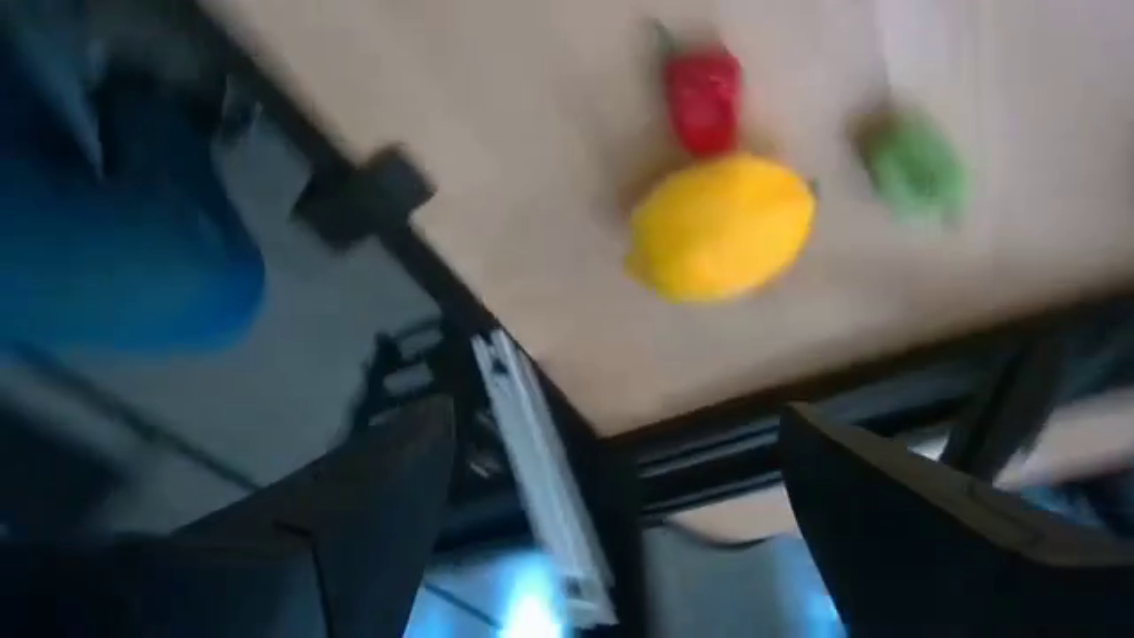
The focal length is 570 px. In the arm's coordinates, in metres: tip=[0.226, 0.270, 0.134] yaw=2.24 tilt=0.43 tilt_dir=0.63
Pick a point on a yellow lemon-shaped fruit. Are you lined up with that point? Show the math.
Yellow lemon-shaped fruit: pixel (720, 224)
Going straight down, the gripper lands at: (609, 105)
Error right in the picture ~ 0.037 m
Error up in the picture ~ -0.021 m
Picture right, in the arm's axes = (cos(yaw), sin(yaw)) = (cos(2.24), sin(2.24)) = (-0.620, 0.784)
Picture up, in the arm's axes = (-sin(yaw), cos(yaw)) = (-0.784, -0.620)
Move = error right * picture right + error up * picture up = 0.037 * (-0.620, 0.784) + (-0.021) * (-0.784, -0.620) = (-0.006, 0.042) m
Target = tip + move = (0.226, 0.270) + (-0.006, 0.042) = (0.220, 0.312) m
Distance to move = sqrt((-0.006)**2 + 0.042**2) = 0.042 m
Lined up (within 0.02 m)? 0.042 >= 0.02, so no
